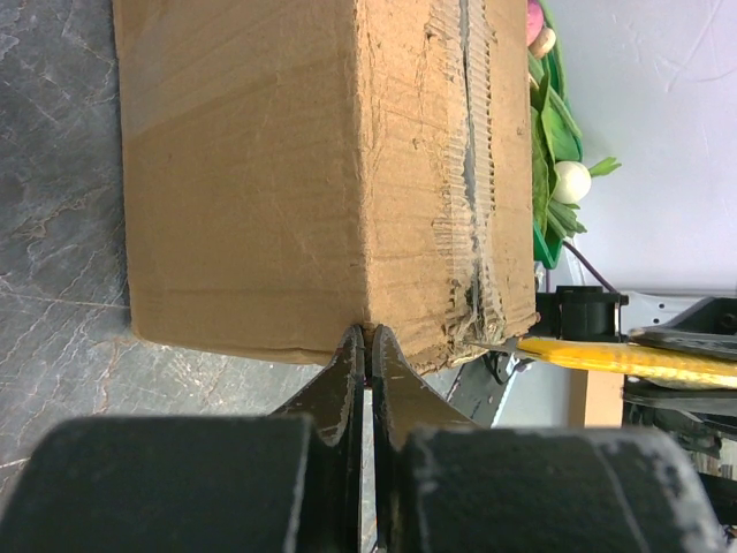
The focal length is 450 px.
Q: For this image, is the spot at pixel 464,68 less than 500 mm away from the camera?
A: Yes
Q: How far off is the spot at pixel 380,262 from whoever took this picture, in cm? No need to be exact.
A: Estimated at 15 cm.
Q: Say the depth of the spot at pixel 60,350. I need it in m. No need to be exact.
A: Roughly 0.23 m.
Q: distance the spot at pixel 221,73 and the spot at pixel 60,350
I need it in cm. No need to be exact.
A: It comes to 17 cm.
